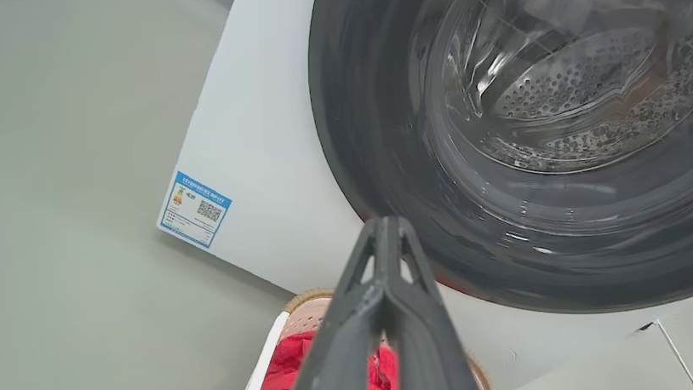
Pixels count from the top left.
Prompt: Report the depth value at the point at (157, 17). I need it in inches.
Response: About 36.2 in.

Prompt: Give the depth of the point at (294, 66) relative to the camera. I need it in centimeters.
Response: About 37.7 cm.

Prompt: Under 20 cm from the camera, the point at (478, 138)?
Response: No.

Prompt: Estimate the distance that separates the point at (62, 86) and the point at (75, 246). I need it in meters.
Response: About 0.297 m.

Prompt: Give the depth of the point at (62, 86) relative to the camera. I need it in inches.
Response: About 26.9 in.

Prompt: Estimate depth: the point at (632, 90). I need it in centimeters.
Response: About 35.7 cm.

